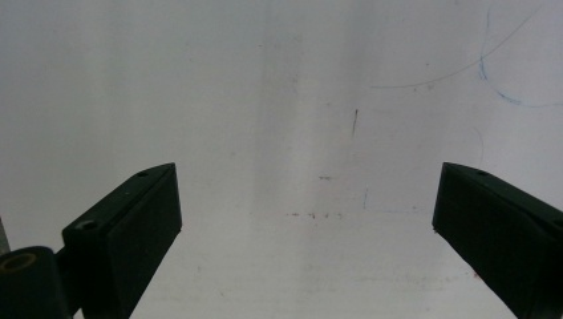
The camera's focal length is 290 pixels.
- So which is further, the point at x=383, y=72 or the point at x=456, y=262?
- The point at x=456, y=262 is the farther one.
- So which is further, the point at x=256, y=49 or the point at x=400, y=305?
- The point at x=400, y=305 is the farther one.
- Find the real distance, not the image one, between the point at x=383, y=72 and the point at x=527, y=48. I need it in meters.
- roughly 0.078 meters
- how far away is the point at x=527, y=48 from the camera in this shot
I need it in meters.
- About 0.155 meters.
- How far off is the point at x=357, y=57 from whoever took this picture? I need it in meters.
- Estimated at 0.158 meters.
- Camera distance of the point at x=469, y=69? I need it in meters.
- It's 0.159 meters away.
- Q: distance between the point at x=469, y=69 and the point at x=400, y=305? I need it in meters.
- Estimated: 0.167 meters.
